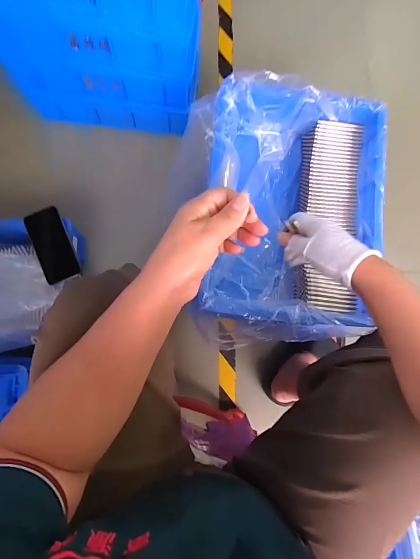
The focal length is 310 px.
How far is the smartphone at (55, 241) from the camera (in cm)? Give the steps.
Edges: (38, 211), (65, 280)
Actual span across the view ≈ 16.1 cm
Span in the image = √((65 - 38)² + (280 - 211)²) = 74 px
Depth = focal length × actual span / span in the image = 310 × 16.1 / 74 = 67.4 cm
